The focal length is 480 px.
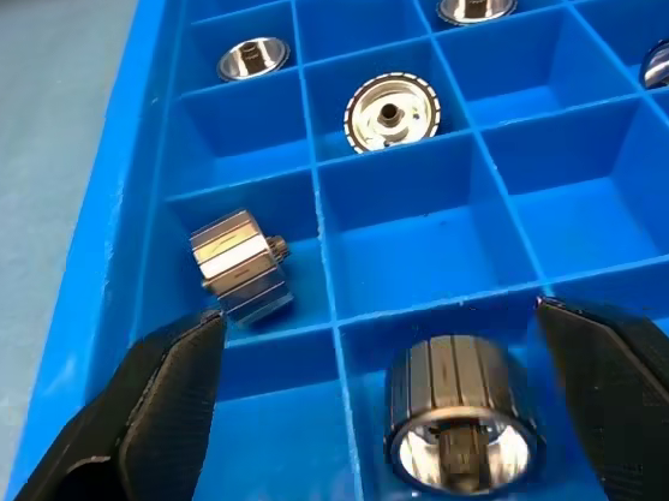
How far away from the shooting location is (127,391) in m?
0.069

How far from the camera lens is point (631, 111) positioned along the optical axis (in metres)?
0.150

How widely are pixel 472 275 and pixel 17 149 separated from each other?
0.807ft

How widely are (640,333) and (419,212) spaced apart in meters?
0.104

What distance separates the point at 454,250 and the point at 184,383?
0.369 feet

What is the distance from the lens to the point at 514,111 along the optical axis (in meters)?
0.198

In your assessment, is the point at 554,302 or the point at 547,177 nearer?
the point at 554,302

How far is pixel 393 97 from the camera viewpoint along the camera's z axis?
0.179 m

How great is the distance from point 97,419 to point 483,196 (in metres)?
0.128

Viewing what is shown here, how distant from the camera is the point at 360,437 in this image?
0.368 ft

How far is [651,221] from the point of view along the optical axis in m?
0.152

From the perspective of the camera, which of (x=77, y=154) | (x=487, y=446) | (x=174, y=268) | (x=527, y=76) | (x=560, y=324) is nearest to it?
(x=560, y=324)

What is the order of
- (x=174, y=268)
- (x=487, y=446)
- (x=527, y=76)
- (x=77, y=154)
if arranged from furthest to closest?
(x=77, y=154) → (x=527, y=76) → (x=174, y=268) → (x=487, y=446)

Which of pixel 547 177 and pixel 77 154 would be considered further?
pixel 77 154

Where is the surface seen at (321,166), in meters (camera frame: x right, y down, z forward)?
(-0.004, -0.027, 0.154)

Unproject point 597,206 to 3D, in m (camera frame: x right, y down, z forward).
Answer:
(0.093, -0.016, 0.166)

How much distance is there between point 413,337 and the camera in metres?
0.130

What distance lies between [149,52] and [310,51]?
83 millimetres

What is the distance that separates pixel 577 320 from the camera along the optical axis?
87 millimetres

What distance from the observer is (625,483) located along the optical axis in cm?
7.3

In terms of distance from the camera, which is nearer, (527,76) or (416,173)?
(416,173)

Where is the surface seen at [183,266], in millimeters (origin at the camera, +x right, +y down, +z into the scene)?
(-48, 5, 151)

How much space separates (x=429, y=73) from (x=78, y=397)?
16.6 centimetres
